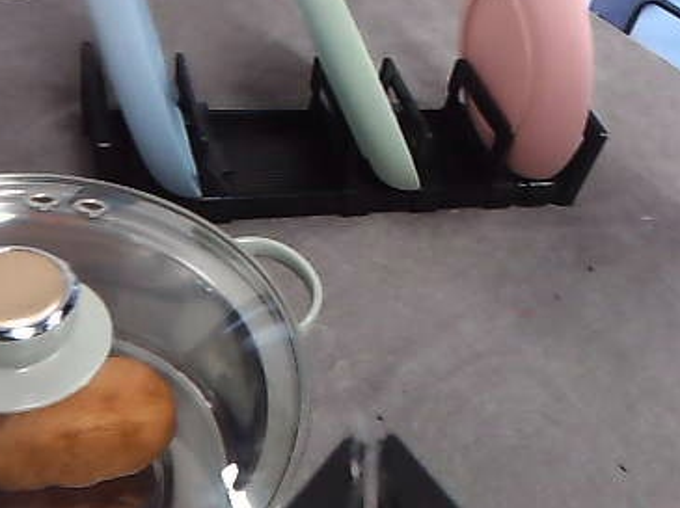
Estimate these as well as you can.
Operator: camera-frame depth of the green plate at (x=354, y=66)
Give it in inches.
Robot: 23.0 in.
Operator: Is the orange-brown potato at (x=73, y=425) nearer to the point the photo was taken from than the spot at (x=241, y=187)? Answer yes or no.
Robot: Yes.
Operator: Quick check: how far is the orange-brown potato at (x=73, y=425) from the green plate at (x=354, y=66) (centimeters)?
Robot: 31.1 cm.
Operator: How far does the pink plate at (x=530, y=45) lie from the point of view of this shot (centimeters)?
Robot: 61.5 cm.
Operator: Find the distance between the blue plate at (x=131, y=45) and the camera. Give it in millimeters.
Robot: 513 mm.
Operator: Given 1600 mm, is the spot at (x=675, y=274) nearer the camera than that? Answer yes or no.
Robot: Yes.
